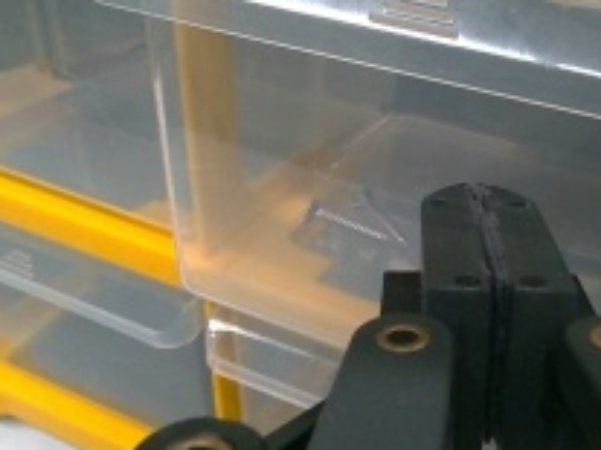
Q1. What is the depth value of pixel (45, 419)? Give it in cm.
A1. 25.7 centimeters.

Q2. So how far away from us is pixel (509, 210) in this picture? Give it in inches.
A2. 4.2 inches.

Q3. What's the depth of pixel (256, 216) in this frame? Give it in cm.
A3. 16.3 centimeters.

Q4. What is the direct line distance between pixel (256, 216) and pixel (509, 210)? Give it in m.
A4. 0.074 meters.

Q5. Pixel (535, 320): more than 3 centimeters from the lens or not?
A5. Yes.

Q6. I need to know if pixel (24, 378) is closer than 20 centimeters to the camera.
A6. No.

